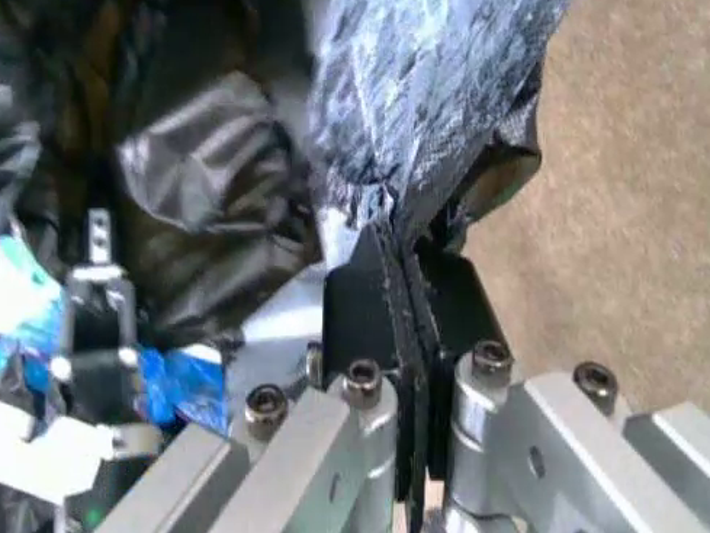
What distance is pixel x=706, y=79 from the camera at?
about 0.400 m
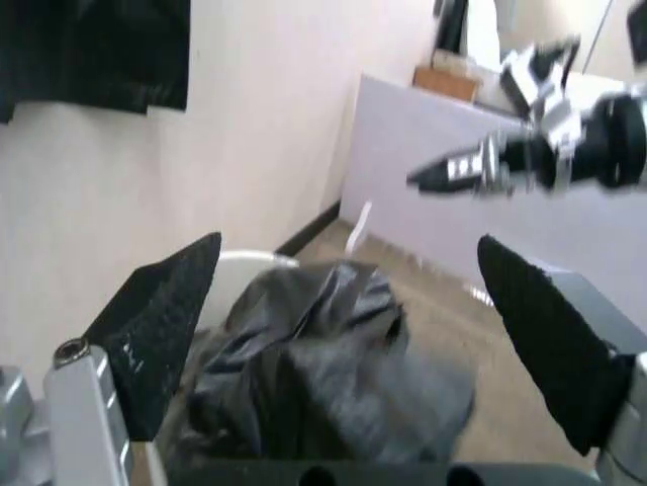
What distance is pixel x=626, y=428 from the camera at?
about 0.071 m
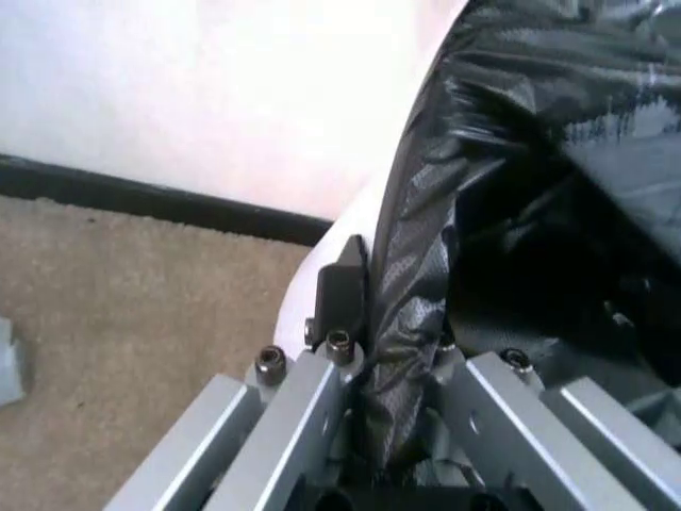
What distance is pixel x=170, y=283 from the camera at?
about 0.486 m
